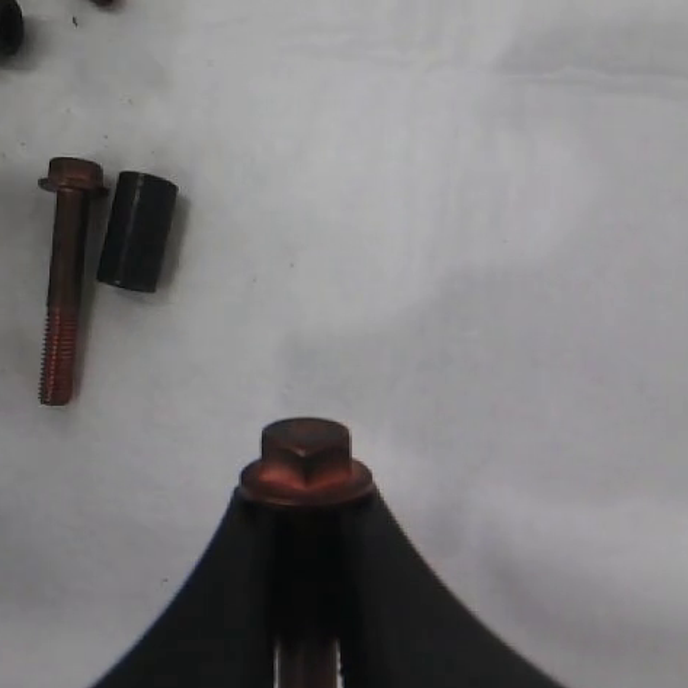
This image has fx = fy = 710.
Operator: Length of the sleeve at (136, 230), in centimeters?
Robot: about 3 cm
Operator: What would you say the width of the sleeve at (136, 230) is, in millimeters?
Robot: about 16 mm
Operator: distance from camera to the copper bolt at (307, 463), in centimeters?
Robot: about 10 cm
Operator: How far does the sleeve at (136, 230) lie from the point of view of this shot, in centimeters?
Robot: about 20 cm
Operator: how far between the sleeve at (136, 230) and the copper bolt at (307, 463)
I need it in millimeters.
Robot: about 121 mm
